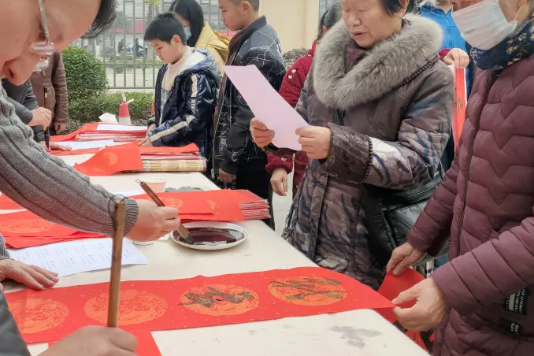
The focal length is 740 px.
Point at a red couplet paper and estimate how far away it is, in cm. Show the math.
Location: (190, 302)
Endpoints: (13, 315), (384, 298)
Size in pixels = √((384 - 13)² + (315 - 298)²) = 371 px
Physical size ≈ 75.2 cm
Distance from the camera = focal length · physical size / size in pixels = 740 · 75.2 / 371 = 150.0 cm
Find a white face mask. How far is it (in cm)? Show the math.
Location: (485, 22)
Endpoints: (461, 34), (520, 9)
Size in pixels = √((520 - 461)² + (34 - 9)²) = 64 px
Physical size ≈ 13.3 cm
Distance from the camera = focal length · physical size / size in pixels = 740 · 13.3 / 64 = 153.8 cm
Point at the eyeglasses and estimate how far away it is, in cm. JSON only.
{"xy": [46, 42], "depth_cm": 104.2}
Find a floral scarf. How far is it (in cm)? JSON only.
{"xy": [522, 37], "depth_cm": 152.7}
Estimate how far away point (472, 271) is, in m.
1.46
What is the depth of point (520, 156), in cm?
150.4
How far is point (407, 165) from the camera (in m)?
1.81
